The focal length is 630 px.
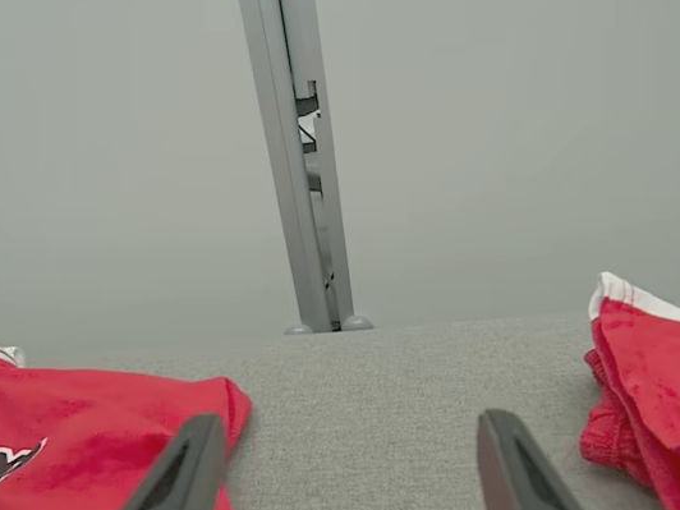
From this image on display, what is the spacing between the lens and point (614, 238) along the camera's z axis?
0.695m

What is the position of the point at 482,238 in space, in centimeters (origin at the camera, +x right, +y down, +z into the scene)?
(15.6, -1.7, 70.4)

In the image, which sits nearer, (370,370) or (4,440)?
(4,440)

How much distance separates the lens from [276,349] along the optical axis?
0.423 metres

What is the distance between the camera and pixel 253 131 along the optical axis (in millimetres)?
668

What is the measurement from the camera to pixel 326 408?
0.338 meters

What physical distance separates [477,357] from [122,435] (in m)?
0.207

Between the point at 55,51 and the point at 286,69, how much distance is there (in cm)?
22.9

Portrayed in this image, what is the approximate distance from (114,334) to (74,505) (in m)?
0.546

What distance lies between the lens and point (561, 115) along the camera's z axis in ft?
2.141

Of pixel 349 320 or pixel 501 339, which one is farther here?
pixel 349 320

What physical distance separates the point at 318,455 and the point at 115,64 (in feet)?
1.637

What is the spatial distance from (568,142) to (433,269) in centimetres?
19.2

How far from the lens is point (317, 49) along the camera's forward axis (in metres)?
0.644

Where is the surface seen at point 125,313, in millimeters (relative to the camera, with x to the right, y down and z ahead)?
(-253, 70, 741)

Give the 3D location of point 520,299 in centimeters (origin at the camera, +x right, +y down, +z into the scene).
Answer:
(20.7, 5.3, 72.8)

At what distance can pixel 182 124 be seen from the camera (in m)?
0.667

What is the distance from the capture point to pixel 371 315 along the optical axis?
0.746m

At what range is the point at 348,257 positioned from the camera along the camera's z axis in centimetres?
72.1

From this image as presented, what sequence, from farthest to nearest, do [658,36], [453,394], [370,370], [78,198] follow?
1. [78,198]
2. [658,36]
3. [370,370]
4. [453,394]

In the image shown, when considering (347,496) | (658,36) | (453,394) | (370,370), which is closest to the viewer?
(347,496)

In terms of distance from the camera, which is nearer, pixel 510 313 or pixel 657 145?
pixel 657 145

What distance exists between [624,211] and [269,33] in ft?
1.351
